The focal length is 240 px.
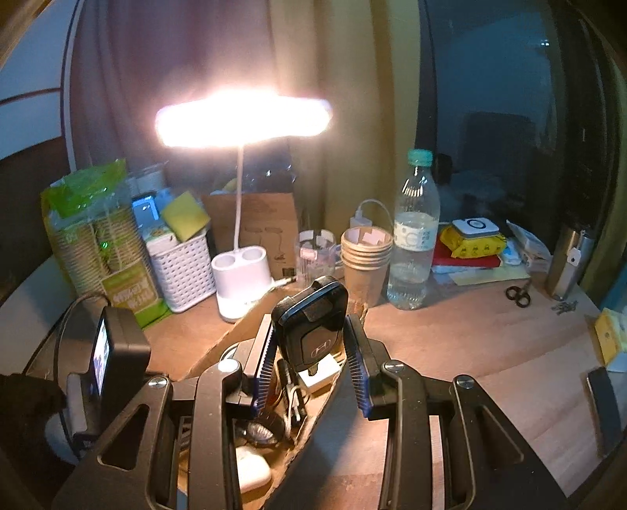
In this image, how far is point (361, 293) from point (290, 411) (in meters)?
0.20

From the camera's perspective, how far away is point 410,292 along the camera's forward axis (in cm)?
33.7

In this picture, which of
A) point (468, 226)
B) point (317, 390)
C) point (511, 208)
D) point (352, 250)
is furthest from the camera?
point (511, 208)

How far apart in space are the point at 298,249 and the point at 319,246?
0.133ft

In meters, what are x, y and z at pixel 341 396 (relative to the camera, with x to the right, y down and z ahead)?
(0.036, 0.157, 0.238)

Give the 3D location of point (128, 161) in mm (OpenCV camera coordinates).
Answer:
(-424, -222, 416)

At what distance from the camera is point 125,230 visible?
267 mm

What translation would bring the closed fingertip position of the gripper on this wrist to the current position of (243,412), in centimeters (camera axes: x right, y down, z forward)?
(-2.3, 1.5, -6.3)

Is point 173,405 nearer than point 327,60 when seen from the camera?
Yes

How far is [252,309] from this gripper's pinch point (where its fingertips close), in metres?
0.16

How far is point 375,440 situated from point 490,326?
9.79 inches

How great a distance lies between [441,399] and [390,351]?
0.24 m

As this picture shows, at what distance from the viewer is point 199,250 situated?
0.36m

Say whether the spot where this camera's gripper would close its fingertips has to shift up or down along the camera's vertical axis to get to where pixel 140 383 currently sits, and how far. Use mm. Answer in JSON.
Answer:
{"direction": "down", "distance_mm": 49}

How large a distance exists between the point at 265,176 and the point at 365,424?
407 millimetres

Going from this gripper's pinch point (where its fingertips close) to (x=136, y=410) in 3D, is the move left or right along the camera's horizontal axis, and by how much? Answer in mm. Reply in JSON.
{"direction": "left", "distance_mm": 56}

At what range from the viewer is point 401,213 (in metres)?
0.29

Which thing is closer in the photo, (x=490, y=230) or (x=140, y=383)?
(x=140, y=383)

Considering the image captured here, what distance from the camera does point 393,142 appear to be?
38.2 centimetres

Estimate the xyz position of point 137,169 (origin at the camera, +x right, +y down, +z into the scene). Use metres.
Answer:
(-0.398, -0.202, 0.431)

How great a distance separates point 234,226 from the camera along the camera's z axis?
38.5cm

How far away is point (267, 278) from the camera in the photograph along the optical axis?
0.40m

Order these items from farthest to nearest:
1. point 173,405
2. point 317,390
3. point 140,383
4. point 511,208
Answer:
point 511,208 → point 317,390 → point 140,383 → point 173,405

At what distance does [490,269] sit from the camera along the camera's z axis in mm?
392

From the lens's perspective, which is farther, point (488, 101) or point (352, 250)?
point (488, 101)

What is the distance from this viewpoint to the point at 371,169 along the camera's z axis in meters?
0.42

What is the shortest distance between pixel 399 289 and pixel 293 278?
0.18 m
